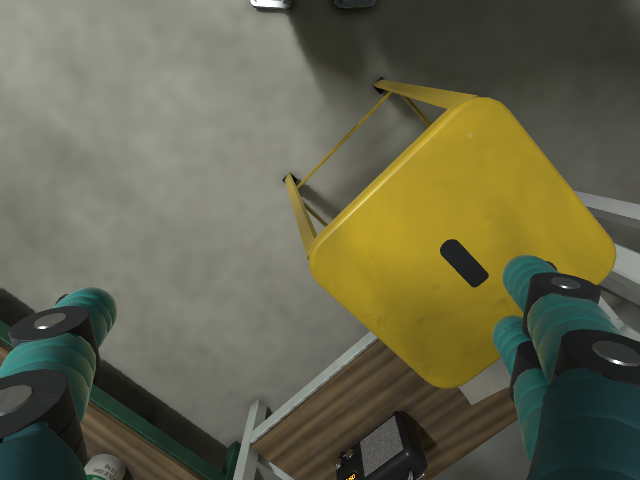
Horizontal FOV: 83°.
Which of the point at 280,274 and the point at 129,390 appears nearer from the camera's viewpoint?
the point at 280,274

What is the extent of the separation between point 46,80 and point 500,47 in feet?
3.882

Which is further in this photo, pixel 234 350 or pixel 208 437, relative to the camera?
pixel 208 437

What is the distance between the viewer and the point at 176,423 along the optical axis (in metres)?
1.295

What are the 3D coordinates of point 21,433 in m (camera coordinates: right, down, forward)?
(-0.053, 0.034, 0.064)

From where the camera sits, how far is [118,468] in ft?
3.486

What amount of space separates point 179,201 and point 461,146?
873 millimetres

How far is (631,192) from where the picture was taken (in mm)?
1046

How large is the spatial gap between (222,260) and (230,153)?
32.2 cm

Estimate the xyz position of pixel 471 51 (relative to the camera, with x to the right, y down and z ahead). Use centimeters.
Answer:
(39.0, -48.6, 93.1)

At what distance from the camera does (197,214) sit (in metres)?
1.060

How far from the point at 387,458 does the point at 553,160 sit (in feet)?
3.023

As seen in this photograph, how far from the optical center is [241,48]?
0.927m

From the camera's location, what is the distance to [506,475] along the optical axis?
1.052 meters

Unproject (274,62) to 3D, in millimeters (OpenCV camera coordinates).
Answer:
(-118, -460, 937)

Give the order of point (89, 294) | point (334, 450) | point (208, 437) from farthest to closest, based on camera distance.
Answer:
point (208, 437), point (334, 450), point (89, 294)

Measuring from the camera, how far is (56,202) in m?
1.047

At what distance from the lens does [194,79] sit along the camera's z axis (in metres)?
0.949

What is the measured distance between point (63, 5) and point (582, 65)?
1327 mm

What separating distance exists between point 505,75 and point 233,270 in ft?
3.063

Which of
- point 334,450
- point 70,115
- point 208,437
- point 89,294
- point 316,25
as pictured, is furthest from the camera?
point 208,437

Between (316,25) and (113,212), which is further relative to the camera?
(113,212)

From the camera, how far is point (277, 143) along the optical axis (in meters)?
0.999
